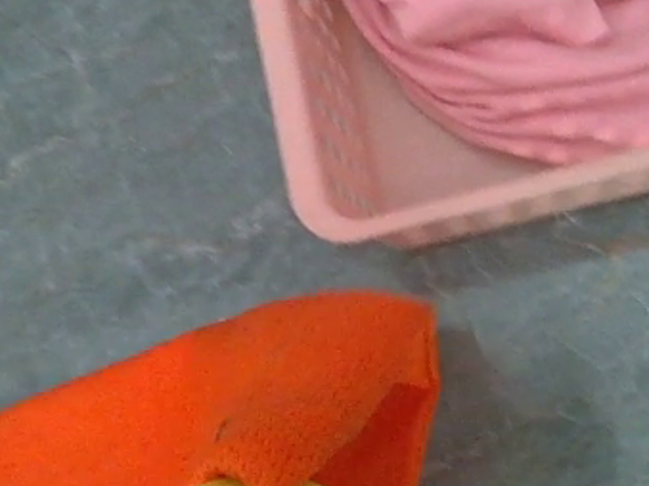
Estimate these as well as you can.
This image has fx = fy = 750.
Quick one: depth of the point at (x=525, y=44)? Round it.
27cm
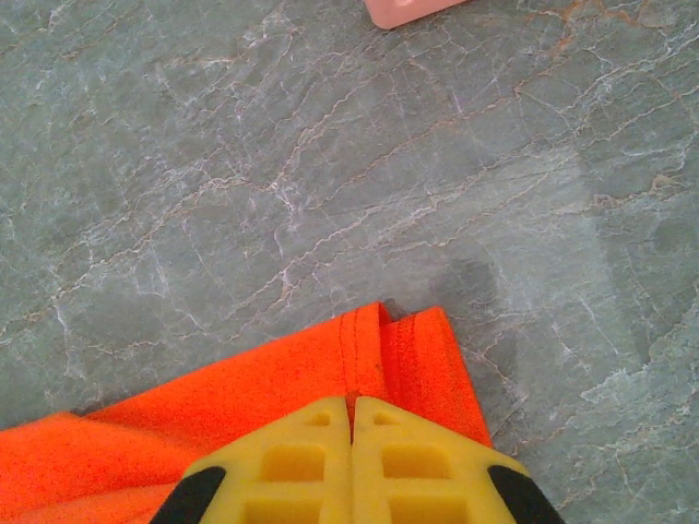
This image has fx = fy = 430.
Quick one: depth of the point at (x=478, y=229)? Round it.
19cm
